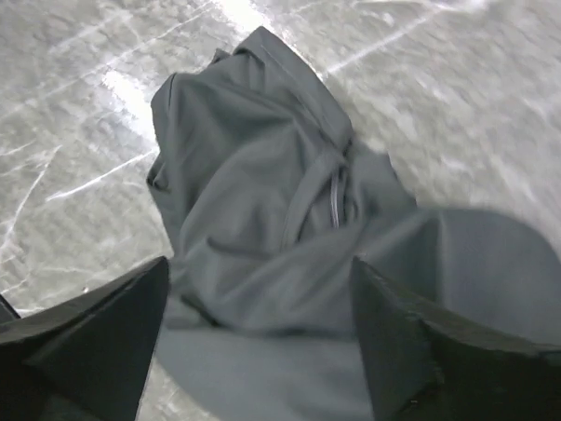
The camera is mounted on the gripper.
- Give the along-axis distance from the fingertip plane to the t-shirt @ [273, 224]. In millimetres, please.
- roughly 72 millimetres
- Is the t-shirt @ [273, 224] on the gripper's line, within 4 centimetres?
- no
